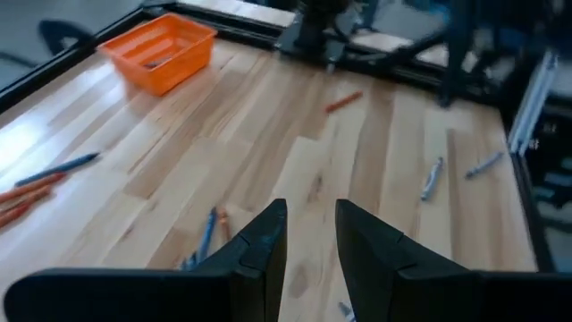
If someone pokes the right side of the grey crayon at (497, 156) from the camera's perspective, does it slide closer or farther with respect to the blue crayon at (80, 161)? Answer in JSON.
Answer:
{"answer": "closer"}
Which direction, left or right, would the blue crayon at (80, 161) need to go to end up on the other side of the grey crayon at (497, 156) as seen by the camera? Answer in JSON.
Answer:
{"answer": "right"}
